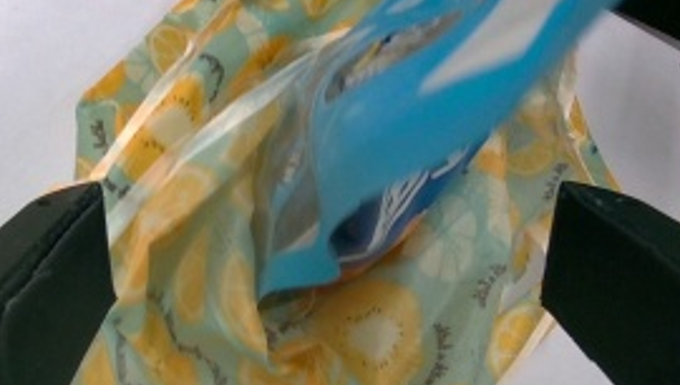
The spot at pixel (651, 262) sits 3.1in from the camera.
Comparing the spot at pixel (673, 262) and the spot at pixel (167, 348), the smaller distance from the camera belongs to the spot at pixel (673, 262).
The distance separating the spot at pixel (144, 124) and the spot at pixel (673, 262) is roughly 6.2in.
